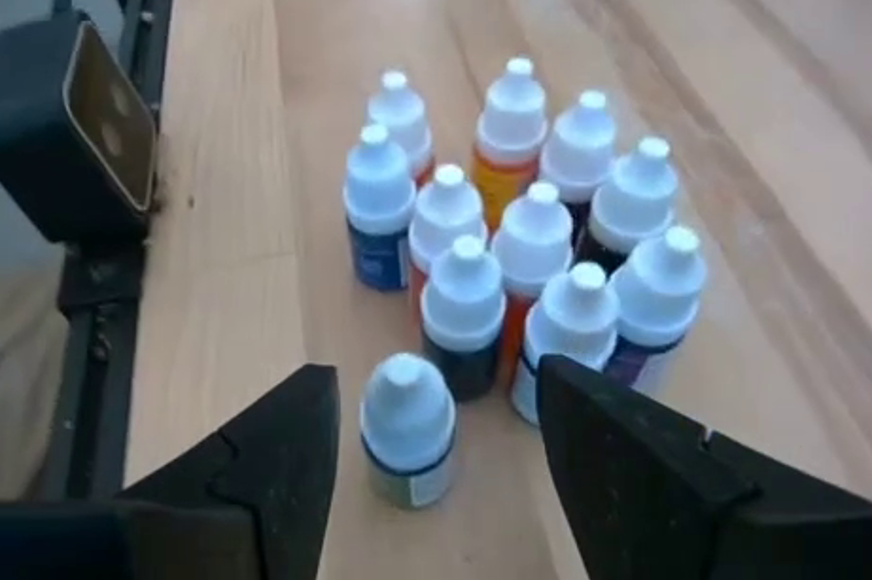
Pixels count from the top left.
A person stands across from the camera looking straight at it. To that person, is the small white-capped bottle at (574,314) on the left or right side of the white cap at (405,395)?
left

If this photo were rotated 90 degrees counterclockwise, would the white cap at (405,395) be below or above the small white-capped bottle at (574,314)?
below

